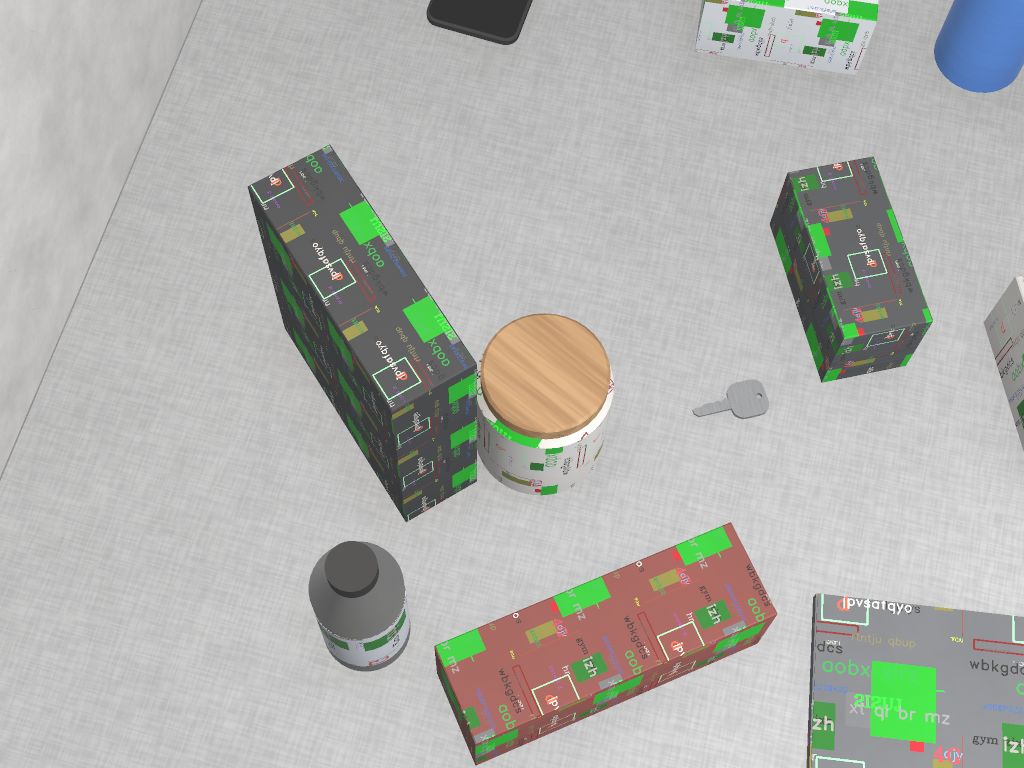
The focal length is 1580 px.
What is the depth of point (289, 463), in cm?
106.8
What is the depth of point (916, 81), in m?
1.199
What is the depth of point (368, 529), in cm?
105.0
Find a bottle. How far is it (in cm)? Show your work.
Location: (360, 605)
Edges: (317, 620), (405, 591)
Span in the image = sqrt((405 - 317)^2 + (620 - 591)^2) = 93 px
True span ≈ 5.3 cm
Depth = focal length * true span / span in the image = 1580 * 5.3 / 93 = 90.0 cm
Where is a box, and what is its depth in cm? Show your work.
Location: (603, 642)
Edges: (451, 707), (757, 576)
Span in the image = sqrt((757 - 451)^2 + (707 - 576)^2) = 333 px
True span ≈ 20.2 cm
Depth = focal length * true span / span in the image = 1580 * 20.2 / 333 = 95.8 cm
